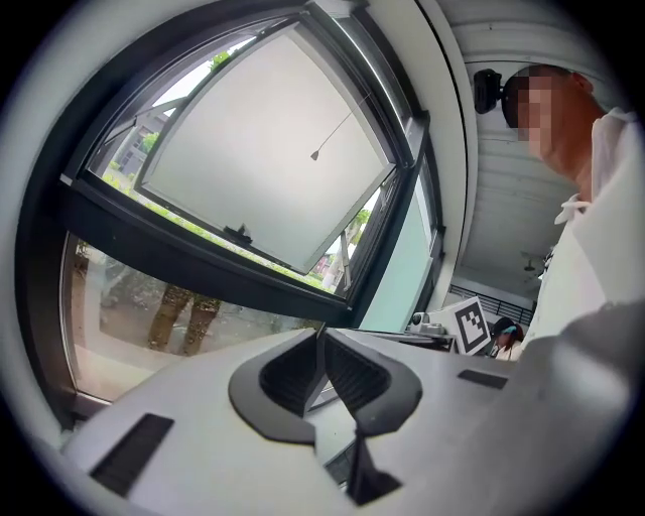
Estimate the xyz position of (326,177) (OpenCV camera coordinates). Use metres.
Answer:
(0.020, -0.341, 0.619)

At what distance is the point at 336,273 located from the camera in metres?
0.728

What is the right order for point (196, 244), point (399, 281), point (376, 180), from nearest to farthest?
1. point (196, 244)
2. point (376, 180)
3. point (399, 281)

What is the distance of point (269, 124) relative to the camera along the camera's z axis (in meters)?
0.411

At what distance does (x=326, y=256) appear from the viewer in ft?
2.574

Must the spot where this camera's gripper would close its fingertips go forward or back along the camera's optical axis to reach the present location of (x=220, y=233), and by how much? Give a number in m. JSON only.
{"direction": "forward", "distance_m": 0.379}

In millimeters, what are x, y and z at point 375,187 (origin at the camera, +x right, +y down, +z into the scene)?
(279, -353, 724)

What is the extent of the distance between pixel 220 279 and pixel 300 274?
51.4 cm

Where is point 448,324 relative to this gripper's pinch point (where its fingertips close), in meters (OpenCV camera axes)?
(0.146, 0.028, 0.033)

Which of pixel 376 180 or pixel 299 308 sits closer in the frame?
pixel 299 308

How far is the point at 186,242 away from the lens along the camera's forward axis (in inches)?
8.05

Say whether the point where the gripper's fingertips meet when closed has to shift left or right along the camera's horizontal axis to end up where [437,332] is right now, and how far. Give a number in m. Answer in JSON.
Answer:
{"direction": "right", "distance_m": 0.135}

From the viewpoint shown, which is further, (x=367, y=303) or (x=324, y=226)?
(x=324, y=226)

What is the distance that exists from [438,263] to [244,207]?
331.3 cm

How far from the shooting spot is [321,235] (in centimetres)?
76.3

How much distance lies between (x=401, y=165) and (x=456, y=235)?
6.965ft

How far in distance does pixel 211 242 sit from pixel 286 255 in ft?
1.551

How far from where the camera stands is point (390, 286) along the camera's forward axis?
3.456 ft

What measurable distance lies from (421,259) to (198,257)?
6.272 ft

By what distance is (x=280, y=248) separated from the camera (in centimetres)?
68.3

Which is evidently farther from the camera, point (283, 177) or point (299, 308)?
point (283, 177)

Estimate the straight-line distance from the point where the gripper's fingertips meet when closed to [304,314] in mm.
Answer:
361

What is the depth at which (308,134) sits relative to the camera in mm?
488

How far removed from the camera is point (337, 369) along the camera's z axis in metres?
0.086

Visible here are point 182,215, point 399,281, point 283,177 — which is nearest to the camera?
point 182,215

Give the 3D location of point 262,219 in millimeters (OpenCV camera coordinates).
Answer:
(-235, -149, 579)

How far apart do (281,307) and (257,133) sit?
1.851ft
